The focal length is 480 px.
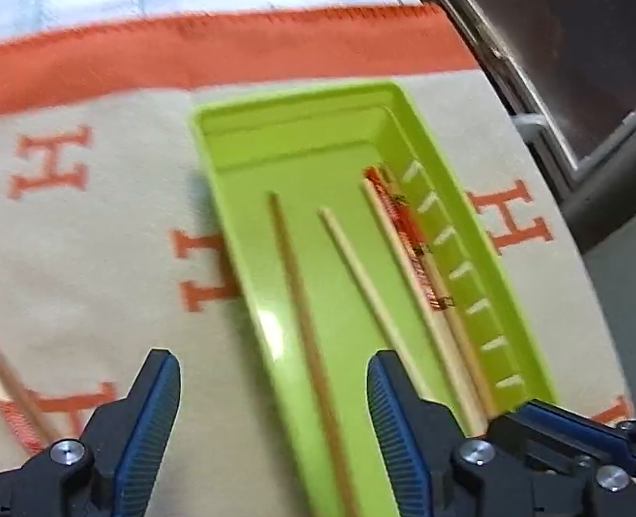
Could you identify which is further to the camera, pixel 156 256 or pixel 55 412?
pixel 156 256

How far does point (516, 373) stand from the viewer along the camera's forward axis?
8.27 inches

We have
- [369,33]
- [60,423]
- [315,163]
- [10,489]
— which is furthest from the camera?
[369,33]

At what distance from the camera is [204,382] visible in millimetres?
208

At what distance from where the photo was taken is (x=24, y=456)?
173mm

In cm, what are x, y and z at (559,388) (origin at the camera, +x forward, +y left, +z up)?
(23.7, -13.7, -7.4)

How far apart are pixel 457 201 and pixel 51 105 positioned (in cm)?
24.2

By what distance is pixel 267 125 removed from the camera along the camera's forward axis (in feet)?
0.78

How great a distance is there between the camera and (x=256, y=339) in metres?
0.22

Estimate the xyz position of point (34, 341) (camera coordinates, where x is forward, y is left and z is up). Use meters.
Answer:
(0.196, 0.134, -0.042)

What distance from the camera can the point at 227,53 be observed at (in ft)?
0.97

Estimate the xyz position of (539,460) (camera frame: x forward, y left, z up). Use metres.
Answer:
(0.142, -0.077, -0.070)

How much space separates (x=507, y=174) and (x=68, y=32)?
0.32 meters

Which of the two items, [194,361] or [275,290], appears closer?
[194,361]

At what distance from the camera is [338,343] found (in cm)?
22.7

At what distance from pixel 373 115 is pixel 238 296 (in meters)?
0.12

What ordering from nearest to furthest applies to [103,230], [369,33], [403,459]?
[403,459] < [103,230] < [369,33]

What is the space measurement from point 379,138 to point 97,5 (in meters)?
0.24

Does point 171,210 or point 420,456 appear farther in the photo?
point 171,210

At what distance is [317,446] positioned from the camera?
0.20 meters

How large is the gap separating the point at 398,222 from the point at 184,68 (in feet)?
0.55

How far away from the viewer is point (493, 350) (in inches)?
8.73

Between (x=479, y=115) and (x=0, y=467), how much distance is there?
0.35 meters
